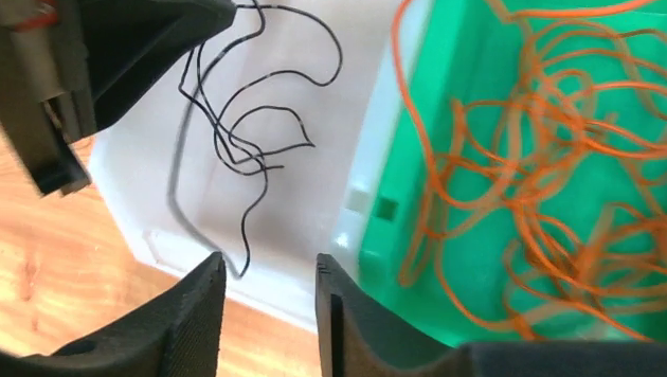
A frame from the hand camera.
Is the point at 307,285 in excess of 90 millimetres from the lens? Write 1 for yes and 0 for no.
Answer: 1
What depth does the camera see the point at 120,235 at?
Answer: The estimated depth of the point at 120,235 from the camera is 268 millimetres.
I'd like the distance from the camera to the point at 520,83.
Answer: The distance from the camera to the point at 520,83 is 211 millimetres.
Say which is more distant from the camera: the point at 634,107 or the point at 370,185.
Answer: In terms of distance to the camera, between the point at 634,107 and the point at 370,185 the larger belongs to the point at 634,107.
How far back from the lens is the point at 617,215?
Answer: The distance between the lens and the point at 617,215 is 193 millimetres.
